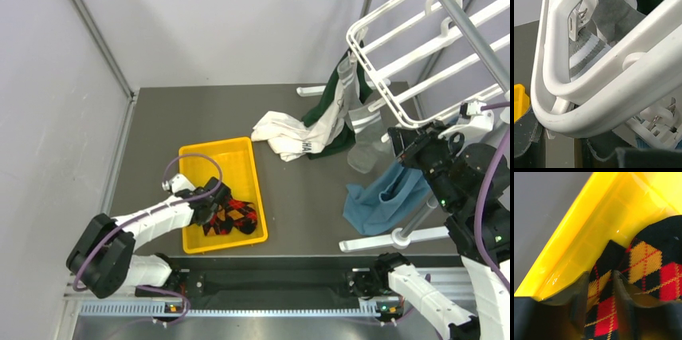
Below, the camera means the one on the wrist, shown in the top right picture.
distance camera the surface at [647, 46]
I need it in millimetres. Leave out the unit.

81

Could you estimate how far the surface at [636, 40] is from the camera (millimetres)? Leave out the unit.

80

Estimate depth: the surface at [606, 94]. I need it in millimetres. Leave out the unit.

80

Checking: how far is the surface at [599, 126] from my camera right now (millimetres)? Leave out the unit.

85

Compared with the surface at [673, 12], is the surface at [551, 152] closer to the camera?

No.

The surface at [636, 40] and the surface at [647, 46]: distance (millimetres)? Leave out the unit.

4

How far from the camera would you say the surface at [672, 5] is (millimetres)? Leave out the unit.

75

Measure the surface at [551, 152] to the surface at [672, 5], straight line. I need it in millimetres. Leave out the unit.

573

